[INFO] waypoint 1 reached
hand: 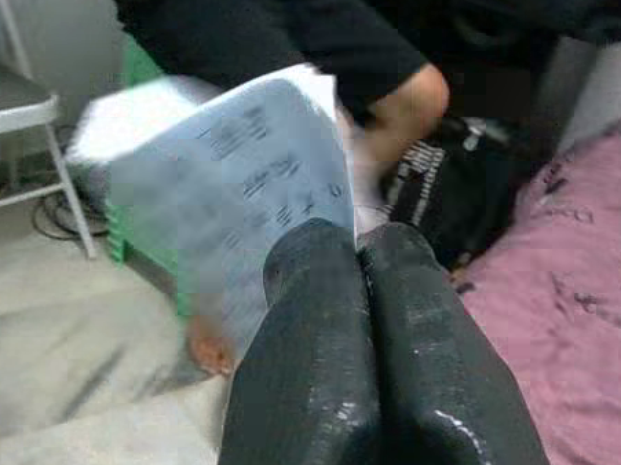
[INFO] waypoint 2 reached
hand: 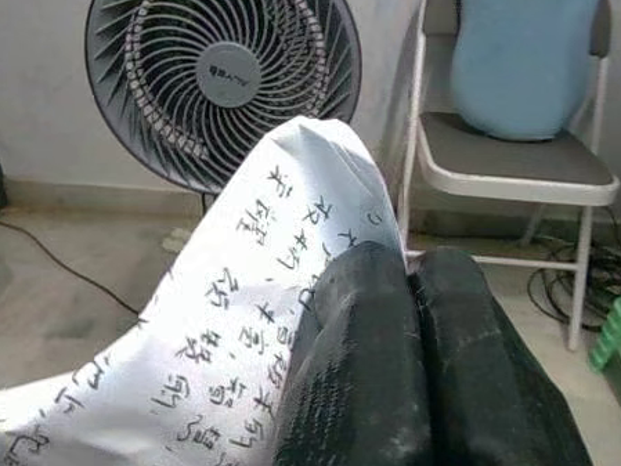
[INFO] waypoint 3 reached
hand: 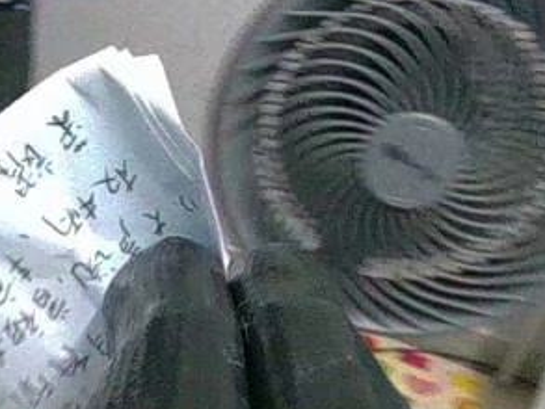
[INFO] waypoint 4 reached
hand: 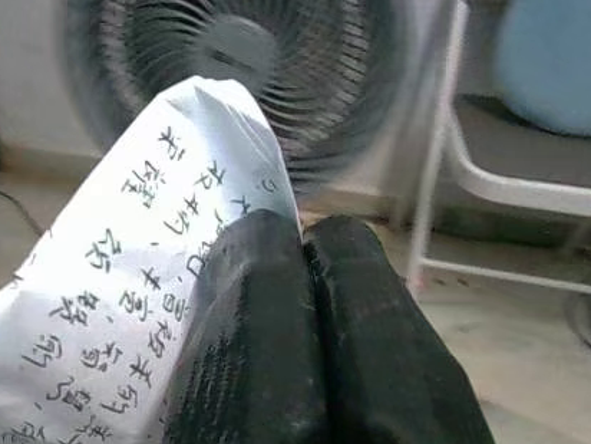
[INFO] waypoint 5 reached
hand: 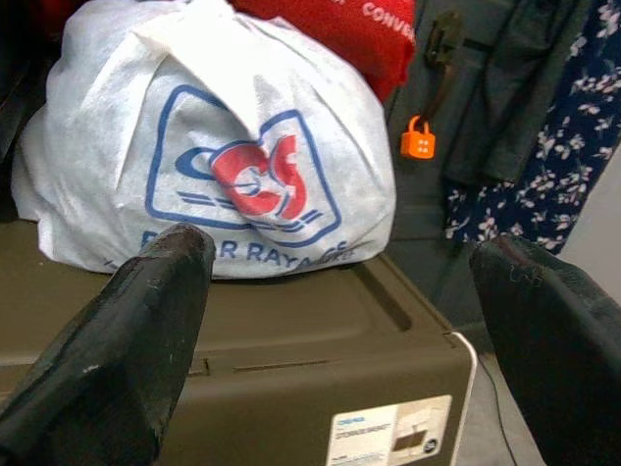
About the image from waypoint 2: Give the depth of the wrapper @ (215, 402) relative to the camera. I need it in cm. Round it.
9 centimeters
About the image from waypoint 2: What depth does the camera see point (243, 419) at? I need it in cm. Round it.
9 centimeters
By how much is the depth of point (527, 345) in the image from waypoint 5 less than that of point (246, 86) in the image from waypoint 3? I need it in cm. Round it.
42 centimeters
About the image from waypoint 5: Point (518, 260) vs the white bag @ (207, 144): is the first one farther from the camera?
no
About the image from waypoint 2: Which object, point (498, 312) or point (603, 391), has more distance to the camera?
point (603, 391)
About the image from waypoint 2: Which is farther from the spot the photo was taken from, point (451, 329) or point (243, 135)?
point (243, 135)
